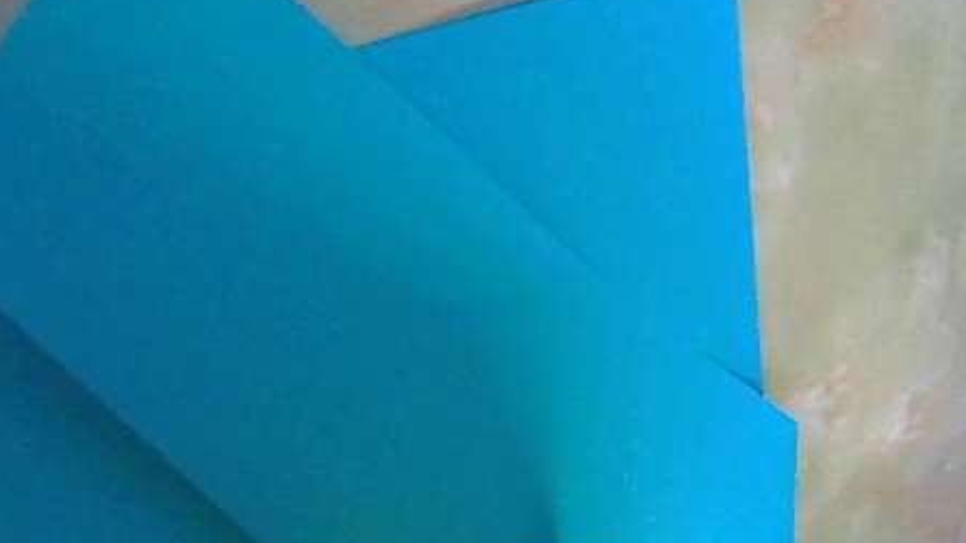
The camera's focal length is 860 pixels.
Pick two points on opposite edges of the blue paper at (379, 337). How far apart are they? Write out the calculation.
Physical span ≈ 3.5 cm
Edge pixels: (230, 514), (502, 193)
Span in the image = sqrt((502 - 230)^2 + (514 - 193)^2) = 421 px
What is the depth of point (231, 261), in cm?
6.4
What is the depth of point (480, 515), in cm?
8.4
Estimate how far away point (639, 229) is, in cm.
9.1
